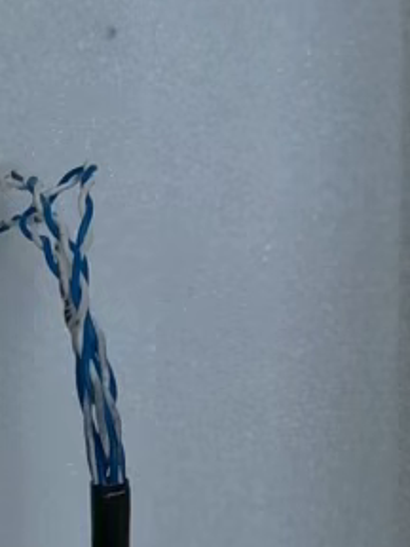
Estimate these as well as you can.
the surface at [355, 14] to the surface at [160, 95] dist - 5 cm
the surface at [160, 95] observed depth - 17 cm
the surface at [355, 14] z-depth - 18 cm
